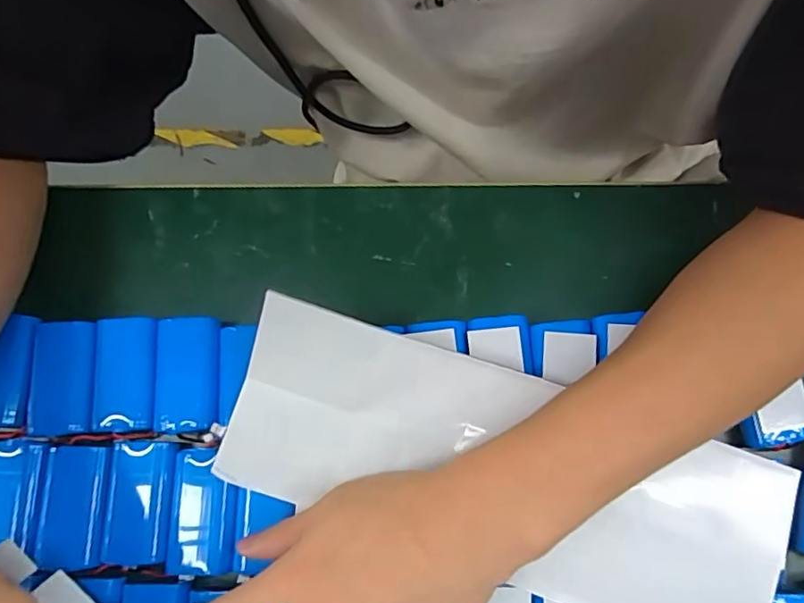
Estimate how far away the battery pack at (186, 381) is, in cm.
33.3
